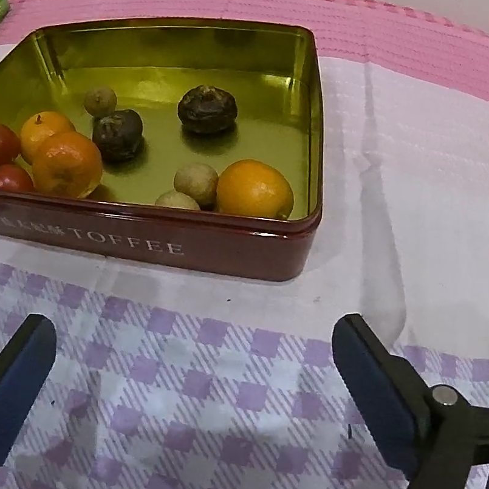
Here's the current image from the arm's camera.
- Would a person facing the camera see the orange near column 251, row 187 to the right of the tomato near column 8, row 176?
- No.
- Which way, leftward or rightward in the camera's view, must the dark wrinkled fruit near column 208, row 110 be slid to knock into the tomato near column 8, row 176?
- Leftward.
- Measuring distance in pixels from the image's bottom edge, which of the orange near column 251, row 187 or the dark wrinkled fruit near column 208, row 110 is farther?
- The dark wrinkled fruit.
